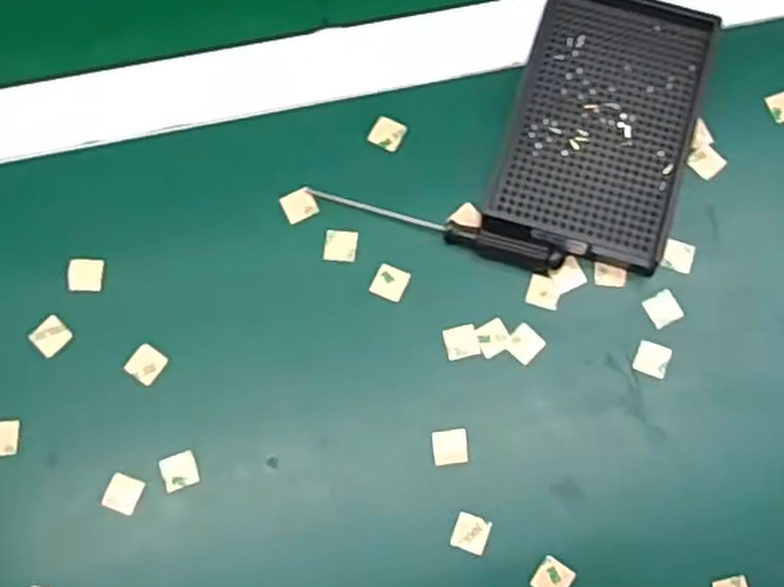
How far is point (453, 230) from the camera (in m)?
0.37
